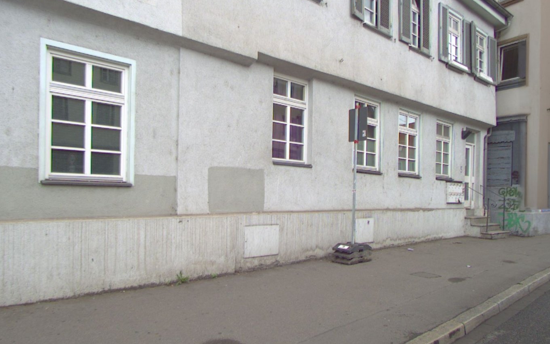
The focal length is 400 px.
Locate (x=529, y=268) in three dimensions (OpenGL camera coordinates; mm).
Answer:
(4661, -1731, -7771)

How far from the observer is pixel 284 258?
7.32 meters

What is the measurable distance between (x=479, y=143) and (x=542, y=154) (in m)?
1.99

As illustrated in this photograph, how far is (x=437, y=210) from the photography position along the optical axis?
11670 mm

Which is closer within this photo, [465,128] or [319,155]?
[319,155]

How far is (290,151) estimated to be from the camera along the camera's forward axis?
25.9 feet

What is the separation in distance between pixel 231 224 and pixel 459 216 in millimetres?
8874

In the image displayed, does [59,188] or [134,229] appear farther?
[134,229]

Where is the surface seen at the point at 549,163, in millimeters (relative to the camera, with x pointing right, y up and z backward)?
(9476, 245, -14876)

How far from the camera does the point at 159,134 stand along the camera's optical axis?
5806mm

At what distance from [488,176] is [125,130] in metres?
12.7

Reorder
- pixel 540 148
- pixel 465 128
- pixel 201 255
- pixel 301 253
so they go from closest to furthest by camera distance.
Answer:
pixel 201 255
pixel 301 253
pixel 465 128
pixel 540 148

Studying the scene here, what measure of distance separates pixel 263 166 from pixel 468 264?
4.35 meters

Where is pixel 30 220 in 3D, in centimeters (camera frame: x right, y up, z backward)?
(-283, -54, -442)

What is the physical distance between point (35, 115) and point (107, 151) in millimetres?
983

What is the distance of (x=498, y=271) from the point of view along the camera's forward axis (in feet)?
24.2

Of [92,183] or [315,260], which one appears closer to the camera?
[92,183]

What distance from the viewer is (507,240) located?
11821 millimetres

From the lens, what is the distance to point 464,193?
12.9 meters

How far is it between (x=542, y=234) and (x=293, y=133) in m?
10.2

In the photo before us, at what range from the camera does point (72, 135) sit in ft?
16.4

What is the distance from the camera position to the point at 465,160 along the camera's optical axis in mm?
13207

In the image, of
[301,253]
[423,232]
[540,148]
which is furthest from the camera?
[540,148]
